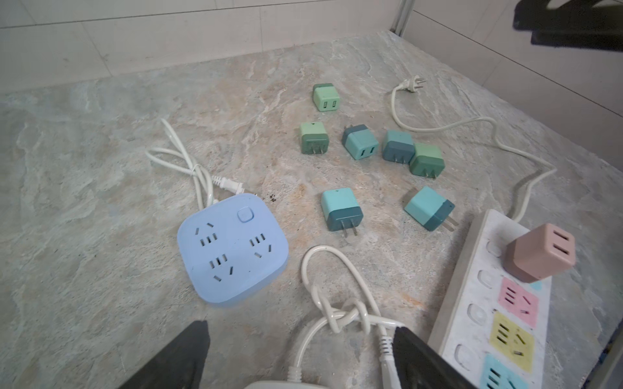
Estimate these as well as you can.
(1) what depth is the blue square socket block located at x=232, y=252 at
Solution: 217 millimeters.
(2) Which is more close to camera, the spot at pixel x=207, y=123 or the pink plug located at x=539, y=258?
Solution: The pink plug located at x=539, y=258.
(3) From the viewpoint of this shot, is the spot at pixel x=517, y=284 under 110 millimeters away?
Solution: No.
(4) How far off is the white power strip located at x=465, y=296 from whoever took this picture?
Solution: 215 millimeters.
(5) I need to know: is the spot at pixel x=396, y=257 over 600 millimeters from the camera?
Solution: No.
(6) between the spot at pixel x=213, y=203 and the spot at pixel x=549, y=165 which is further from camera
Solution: The spot at pixel x=549, y=165.
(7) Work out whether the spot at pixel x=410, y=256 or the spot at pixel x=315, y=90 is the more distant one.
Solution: The spot at pixel x=315, y=90.
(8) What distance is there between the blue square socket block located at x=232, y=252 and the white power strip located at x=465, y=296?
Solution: 235 millimeters.
